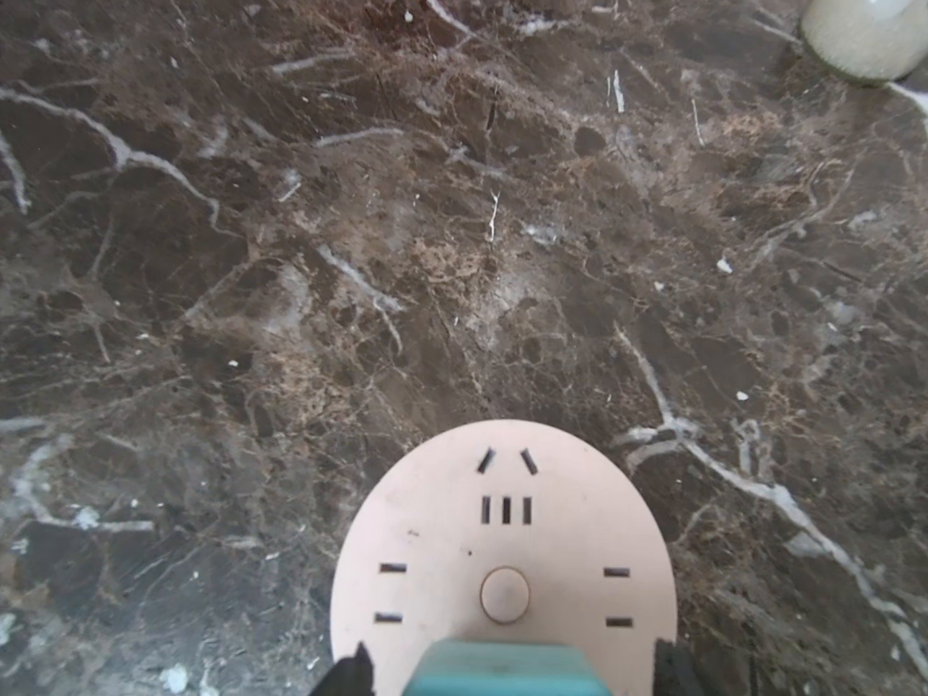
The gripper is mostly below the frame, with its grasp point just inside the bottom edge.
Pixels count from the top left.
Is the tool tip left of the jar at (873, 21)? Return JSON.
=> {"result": true}
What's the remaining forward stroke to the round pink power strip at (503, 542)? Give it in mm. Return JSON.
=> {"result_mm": 50}
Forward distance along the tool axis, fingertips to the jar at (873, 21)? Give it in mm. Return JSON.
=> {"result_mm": 220}
